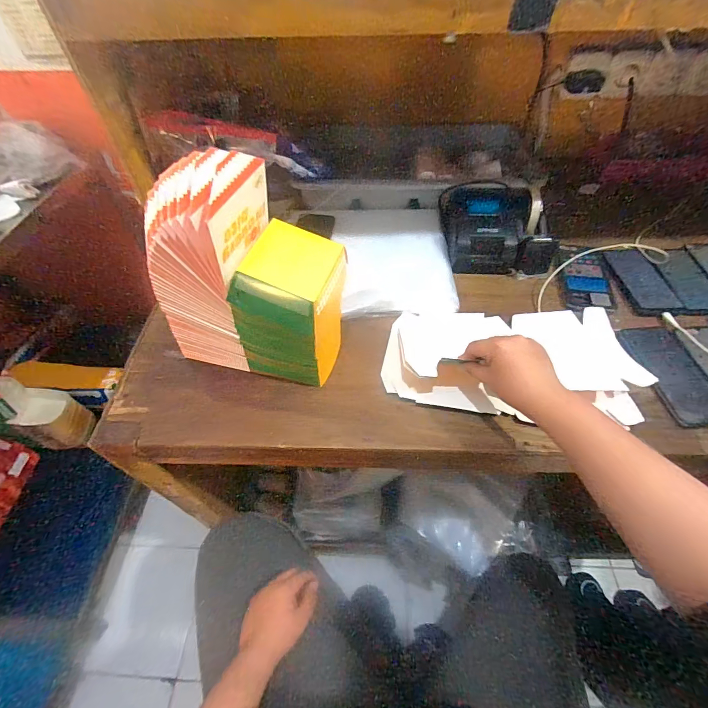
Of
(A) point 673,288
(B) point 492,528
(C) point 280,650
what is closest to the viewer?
(C) point 280,650

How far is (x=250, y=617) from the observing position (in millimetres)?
467

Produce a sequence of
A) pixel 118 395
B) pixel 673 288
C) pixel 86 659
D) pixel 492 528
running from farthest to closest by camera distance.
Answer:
pixel 86 659 → pixel 492 528 → pixel 673 288 → pixel 118 395

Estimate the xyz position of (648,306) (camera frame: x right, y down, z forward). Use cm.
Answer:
(52.2, -8.5, 63.9)

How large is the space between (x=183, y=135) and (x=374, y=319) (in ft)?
1.352

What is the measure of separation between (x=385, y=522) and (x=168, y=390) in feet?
1.925

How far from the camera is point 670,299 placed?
62.2 centimetres

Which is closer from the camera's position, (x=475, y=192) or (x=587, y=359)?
(x=587, y=359)

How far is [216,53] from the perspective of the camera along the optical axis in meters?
0.526

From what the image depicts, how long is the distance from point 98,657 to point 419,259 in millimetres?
1212

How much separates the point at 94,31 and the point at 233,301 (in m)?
0.356

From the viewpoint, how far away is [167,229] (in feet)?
1.138

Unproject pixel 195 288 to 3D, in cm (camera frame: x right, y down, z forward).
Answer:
(-18.4, -7.6, 41.8)

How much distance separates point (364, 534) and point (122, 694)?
28.33 inches

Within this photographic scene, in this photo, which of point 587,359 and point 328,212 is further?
point 328,212

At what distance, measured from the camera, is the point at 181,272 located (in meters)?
0.400

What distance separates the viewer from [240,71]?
1.844 feet

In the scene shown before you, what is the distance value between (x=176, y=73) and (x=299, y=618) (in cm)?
76.7

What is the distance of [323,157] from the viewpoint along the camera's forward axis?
0.697m

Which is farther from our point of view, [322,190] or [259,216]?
[322,190]

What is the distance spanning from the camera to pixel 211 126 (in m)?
0.578

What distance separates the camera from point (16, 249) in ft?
2.459

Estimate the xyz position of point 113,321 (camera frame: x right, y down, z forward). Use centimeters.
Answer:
(-69.1, -9.3, 103.4)
